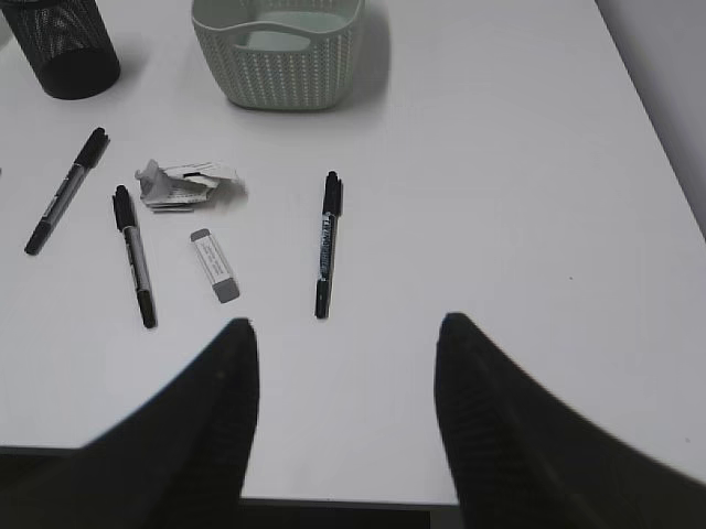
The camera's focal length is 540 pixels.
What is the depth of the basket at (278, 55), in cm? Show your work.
Actual size ≈ 13.2 cm
Opposite edges: (204, 56), (356, 56)
Size in the image = 356 − 204 = 152 px
Depth = focal length × actual size / size in the image = 540 × 13.2 / 152 = 46.9 cm
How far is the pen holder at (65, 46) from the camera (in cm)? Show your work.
Actual size ≈ 7.4 cm
Opposite edges: (26, 56), (104, 26)
Size in the image = √((104 − 26)² + (56 − 26)²) = 84 px
Depth = focal length × actual size / size in the image = 540 × 7.4 / 84 = 47.6 cm
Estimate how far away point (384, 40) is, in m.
0.590
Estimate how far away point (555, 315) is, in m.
0.380
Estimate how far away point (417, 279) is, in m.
0.399
